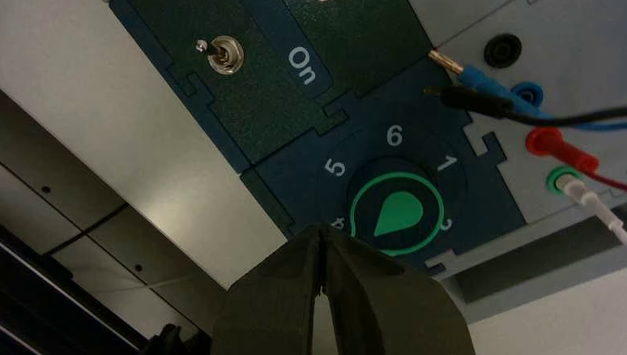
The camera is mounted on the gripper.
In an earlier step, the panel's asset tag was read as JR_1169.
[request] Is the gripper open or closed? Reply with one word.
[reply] Closed
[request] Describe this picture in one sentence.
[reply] A dark gripper is over a panel with a toggle switch, a numbered dial with a green pointer, and several coloured plugs and sockets.
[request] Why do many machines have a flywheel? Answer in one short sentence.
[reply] A flywheel stores rotational energy and helps keep the machine's speed steady.
[request] How far does the camera sit from the spot at (x=97, y=220) in centimetres? Answer in JSON.
[reply] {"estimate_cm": 41.8}
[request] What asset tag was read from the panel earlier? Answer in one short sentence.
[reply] The panel's asset tag was read as JR_1169.
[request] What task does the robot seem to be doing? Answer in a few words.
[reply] Operating a control panel
[request] The spot at (x=14, y=171) and the spot at (x=79, y=66): which of them is farther from the lens? Answer in JSON.
[reply] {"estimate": "spot at (x=14, y=171)"}
[request] How far away does the knob located at (x=397, y=213) sit from the point where this was shot in centimetres? Answer in JSON.
[reply] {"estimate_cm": 15.5}
[request] From where this photo was taken, how far away is the spot at (x=300, y=208) in centimetres? Answer in JSON.
[reply] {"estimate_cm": 18.3}
